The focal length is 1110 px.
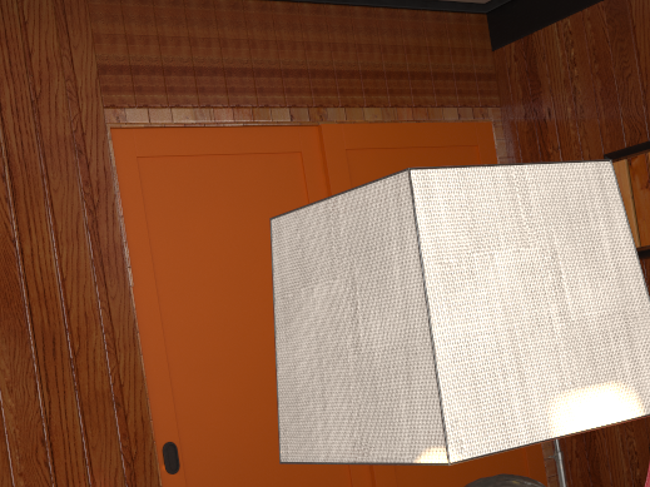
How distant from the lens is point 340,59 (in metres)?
4.41

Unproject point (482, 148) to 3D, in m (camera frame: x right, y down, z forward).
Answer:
(0.67, -0.41, 4.74)

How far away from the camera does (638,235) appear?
12.4 feet

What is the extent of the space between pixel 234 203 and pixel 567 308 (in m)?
3.10

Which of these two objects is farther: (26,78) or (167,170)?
(167,170)

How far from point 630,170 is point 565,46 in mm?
865

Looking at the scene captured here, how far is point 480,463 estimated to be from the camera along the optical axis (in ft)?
14.7

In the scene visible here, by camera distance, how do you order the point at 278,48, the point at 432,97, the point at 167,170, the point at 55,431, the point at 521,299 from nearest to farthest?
the point at 521,299
the point at 55,431
the point at 167,170
the point at 278,48
the point at 432,97

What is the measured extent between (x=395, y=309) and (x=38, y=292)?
2.78 meters

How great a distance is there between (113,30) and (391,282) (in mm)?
3080

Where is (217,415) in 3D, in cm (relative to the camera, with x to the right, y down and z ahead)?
(-38, 61, 396)

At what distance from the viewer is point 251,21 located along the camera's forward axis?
13.9ft

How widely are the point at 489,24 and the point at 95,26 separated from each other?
176cm

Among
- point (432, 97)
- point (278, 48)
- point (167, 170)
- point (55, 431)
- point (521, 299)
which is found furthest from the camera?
point (432, 97)

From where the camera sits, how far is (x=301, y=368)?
1.21 metres

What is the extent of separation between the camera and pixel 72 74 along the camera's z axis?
384cm

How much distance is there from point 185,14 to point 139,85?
34 centimetres

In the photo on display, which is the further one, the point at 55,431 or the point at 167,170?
the point at 167,170

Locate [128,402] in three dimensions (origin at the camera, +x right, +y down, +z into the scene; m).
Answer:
(-0.65, 0.53, 3.74)

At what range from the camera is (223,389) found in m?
3.99

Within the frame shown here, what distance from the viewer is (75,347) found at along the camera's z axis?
369cm

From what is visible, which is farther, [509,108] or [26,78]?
[509,108]

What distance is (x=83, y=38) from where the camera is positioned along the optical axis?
3.88 m
